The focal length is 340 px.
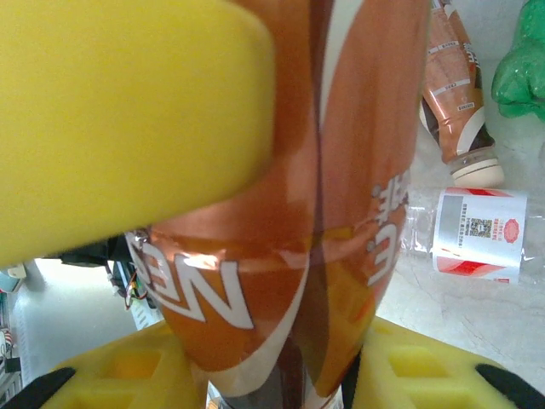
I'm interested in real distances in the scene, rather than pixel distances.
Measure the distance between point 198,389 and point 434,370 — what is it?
5.2 centimetres

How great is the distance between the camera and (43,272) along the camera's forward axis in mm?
730

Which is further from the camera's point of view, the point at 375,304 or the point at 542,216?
the point at 542,216

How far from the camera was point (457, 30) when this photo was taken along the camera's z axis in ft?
0.84

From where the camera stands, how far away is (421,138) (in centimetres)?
28.9

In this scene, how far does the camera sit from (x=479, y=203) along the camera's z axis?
0.21 m

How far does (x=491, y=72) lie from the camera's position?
28.0 centimetres

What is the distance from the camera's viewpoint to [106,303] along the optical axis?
55.9 centimetres

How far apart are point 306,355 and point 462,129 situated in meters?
0.25

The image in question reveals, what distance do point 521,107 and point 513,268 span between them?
0.387 ft

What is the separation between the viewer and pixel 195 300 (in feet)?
0.18

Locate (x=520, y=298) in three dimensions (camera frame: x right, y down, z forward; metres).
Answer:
(0.183, 0.068, 0.241)

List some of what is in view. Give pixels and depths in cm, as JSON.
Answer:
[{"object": "orange label", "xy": [332, 204], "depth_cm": 4.9}, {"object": "white cap", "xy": [479, 174], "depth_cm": 24.4}]

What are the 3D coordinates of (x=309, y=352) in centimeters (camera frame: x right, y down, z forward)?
(0.7, 2.6, 6.0)

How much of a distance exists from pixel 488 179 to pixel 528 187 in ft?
0.12

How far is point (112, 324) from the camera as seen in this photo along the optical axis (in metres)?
0.54

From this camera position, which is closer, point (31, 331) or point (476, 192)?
point (476, 192)

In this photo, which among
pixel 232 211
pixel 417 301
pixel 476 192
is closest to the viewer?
pixel 232 211
